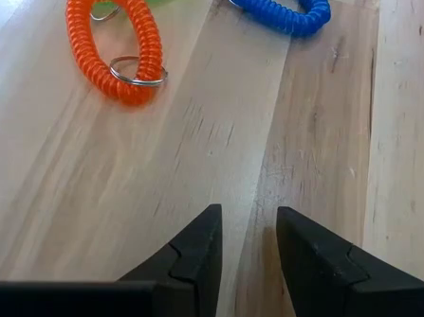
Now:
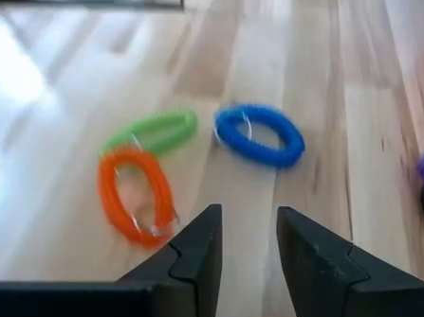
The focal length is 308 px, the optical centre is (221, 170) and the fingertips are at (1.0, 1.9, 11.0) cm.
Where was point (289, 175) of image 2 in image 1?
[306, 47]
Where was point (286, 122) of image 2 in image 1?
out of view
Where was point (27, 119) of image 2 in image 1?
out of view
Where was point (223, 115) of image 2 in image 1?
out of view
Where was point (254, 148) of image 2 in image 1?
[269, 8]
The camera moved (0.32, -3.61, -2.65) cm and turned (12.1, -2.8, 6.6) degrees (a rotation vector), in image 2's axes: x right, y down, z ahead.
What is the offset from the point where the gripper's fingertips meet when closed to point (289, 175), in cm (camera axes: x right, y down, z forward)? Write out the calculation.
In image 1: (306, 47)
Lens distortion: small
Without the rotation = (306, 47) rotated by (-12.1, 2.8, -6.6) degrees = (306, 107)
Disparity in y = 107 - 175 = -68 px
Pixels from centre = 107 - 170 = -63 px
Depth = (focal length * move down - pixels from centre * move ahead) / disparity = (308 * (-3.61) - (-63) * (-2.65)) / (-68) = (-1111.88 - 166.95) / (-68) = -1278.83 / (-68) = 18.8 cm
Right of the camera = (x - centre x) * depth / focal length = (289 - 221) * 18.8 / 308 = 4.2 cm
Down from the camera = (y - centre y) * depth / focal length = (175 - 170) * 18.8 / 308 = 0.3 cm
From the fingertips = (right, down, depth) - fingertips = (4.2, 0.3, 18.8) - (1.0, 1.9, 11.0) = (3.2, -1.6, 7.8) cm
Would the fingertips close on that exact spot? no
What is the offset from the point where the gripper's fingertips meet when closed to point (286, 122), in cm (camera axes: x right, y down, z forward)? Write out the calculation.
In image 1: out of view, so can't triangulate
Estimated depth: about 20.0 cm
Right of the camera = (x - centre x) * depth / focal length = (286 - 221) * 20.0 / 308 = 4.2 cm
Down from the camera = (y - centre y) * depth / focal length = (122 - 170) * 20.0 / 308 = -3.1 cm
From the fingertips = (right, down, depth) - fingertips = (4.2, -3.1, 20.0) - (1.0, 1.9, 11.0) = (3.2, -5.0, 9.0) cm
Would the fingertips close on that exact spot? no
